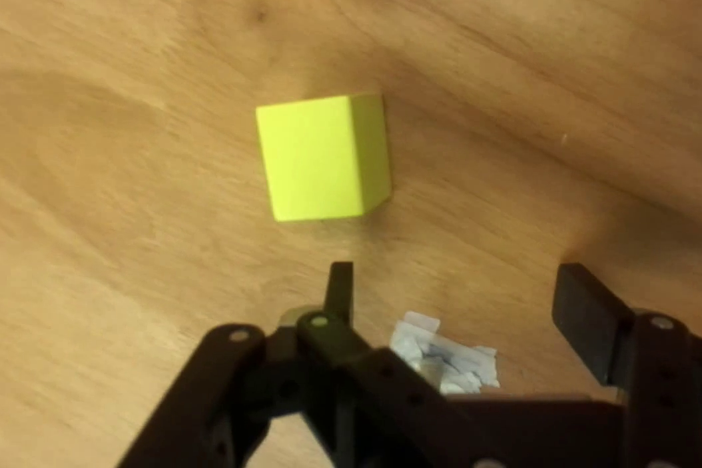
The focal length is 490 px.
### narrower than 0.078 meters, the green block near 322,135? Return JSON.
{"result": true}

